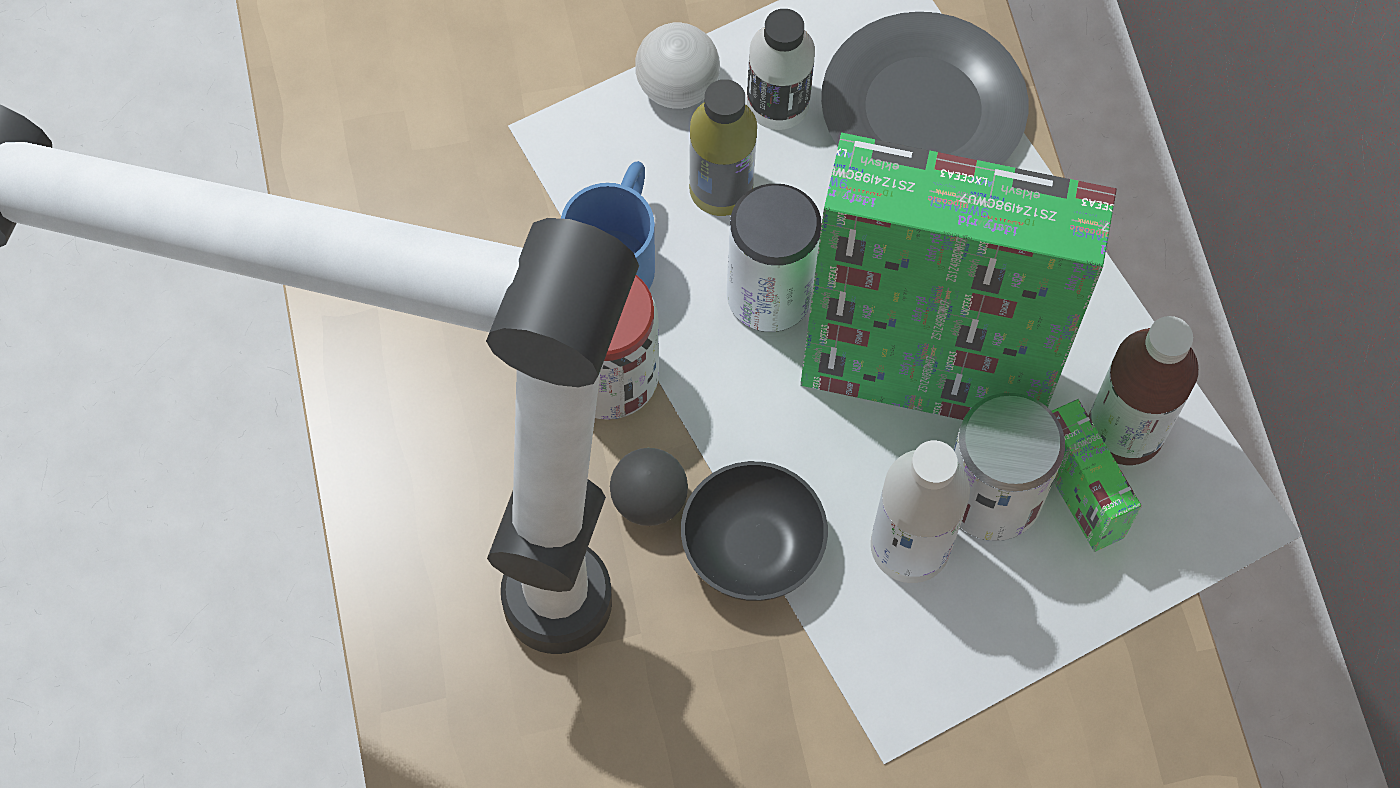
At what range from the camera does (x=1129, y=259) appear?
2474 mm

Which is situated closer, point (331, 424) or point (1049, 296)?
point (1049, 296)

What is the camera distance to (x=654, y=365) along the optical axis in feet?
5.414

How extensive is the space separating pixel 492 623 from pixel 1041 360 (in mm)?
434

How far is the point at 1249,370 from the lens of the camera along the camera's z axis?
2407 mm

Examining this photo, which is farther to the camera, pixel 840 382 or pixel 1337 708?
pixel 1337 708

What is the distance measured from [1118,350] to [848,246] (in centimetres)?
23.4

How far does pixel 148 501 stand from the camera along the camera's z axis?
2.349 metres

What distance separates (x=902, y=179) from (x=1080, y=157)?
1120 millimetres

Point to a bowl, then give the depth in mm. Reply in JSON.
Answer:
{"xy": [754, 530], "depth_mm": 1652}

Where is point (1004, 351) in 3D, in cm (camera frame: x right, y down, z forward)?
(21.1, -3.0, 157.0)

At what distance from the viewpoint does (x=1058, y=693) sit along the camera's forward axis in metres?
1.612

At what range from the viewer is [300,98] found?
1.797 m

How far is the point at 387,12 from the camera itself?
6.003ft

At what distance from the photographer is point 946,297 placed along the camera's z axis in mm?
1515

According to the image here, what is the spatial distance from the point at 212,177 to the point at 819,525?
1.121 meters

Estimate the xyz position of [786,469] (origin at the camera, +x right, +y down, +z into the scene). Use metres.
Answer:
(0.063, 0.055, 1.640)

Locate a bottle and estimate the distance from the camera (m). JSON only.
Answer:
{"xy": [722, 148], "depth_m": 1.666}

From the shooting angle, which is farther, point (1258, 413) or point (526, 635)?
point (1258, 413)
